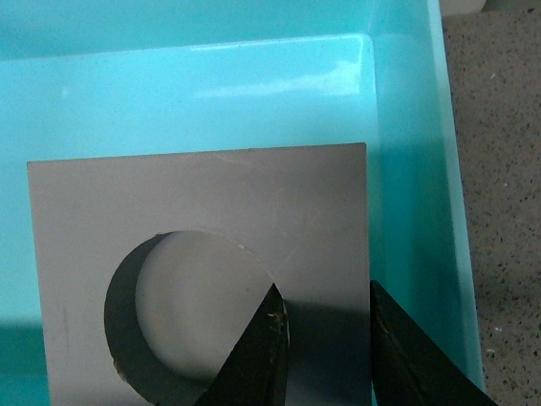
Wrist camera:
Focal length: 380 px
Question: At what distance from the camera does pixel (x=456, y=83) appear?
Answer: Looks like 23.2 cm.

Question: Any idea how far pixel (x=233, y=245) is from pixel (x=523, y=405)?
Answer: Somewhere around 17.7 cm.

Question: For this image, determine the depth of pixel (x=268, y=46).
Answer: Roughly 25.8 cm from the viewpoint.

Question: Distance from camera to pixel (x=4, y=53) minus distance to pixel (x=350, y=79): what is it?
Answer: Something like 4.1 cm.

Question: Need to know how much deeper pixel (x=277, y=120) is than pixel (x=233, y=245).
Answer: 14.1 cm farther.

